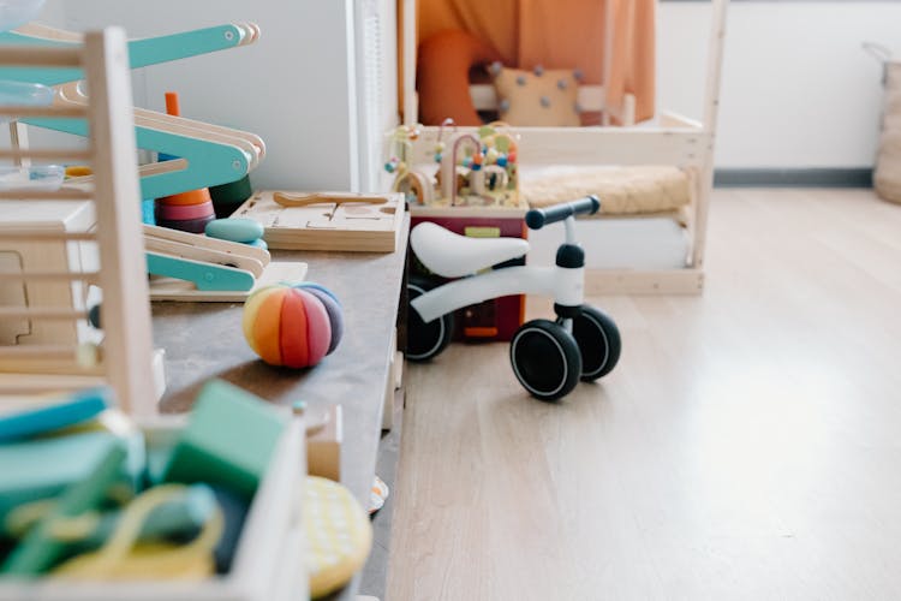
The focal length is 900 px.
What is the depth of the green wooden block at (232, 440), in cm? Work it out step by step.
Edge pixels: (225, 382), (177, 482)
Real span ~ 5.5 cm
Apparent span = sqrt((225 - 177)**2 + (482 - 382)**2) = 111 px
Distance = focal length * real span / apparent span = 900 * 5.5 / 111 = 44.6 cm
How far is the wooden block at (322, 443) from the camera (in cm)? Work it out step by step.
Edge pixels: (331, 404), (328, 478)
Real span ~ 5.7 cm
Apparent span = sqrt((331 - 328)**2 + (478 - 404)**2) = 74 px
Distance = focal length * real span / apparent span = 900 * 5.7 / 74 = 69.3 cm
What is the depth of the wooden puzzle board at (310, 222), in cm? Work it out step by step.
Edge pixels: (233, 215), (405, 217)
Real span ~ 27.2 cm
Apparent span = sqrt((405 - 233)**2 + (217 - 215)**2) = 172 px
Distance = focal length * real span / apparent span = 900 * 27.2 / 172 = 142.3 cm
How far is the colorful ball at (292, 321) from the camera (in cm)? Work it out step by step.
Edge pixels: (241, 326), (342, 326)
Real span ~ 10.1 cm
Apparent span = 342 - 241 = 101 px
Distance = focal length * real span / apparent span = 900 * 10.1 / 101 = 90.0 cm
